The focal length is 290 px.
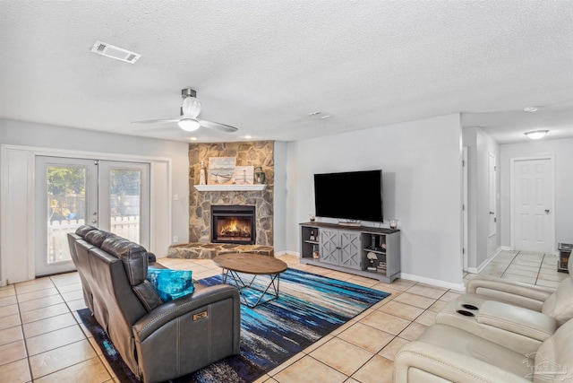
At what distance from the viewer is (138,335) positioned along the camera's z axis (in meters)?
1.85

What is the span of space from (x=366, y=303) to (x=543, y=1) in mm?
3110

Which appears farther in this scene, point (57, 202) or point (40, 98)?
point (57, 202)

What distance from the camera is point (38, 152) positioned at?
4.38 metres

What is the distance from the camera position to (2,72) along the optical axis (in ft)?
8.09

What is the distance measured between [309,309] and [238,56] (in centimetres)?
275

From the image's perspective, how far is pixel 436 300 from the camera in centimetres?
360

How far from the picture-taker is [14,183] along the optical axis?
4.19 meters

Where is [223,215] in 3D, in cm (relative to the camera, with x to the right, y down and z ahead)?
(-136, 52, 615)

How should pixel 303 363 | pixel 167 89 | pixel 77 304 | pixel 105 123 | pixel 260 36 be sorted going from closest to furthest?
pixel 260 36 → pixel 303 363 → pixel 167 89 → pixel 77 304 → pixel 105 123

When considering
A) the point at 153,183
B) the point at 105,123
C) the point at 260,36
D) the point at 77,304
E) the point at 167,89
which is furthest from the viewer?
the point at 153,183

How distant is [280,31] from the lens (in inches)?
73.5

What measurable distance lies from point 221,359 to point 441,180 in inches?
141

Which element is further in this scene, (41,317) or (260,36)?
(41,317)

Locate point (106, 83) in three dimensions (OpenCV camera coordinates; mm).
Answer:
(-1757, -1046, 2777)

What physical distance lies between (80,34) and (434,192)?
4298mm

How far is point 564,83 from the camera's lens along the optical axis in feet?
9.14

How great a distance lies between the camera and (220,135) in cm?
533

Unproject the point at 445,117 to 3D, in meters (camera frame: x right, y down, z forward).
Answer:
(2.22, -1.04, 3.98)

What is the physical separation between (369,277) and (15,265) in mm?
5311

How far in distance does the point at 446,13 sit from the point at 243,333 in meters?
2.98

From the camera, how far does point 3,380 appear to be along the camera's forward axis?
6.86 ft

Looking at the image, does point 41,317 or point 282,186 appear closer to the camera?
point 41,317
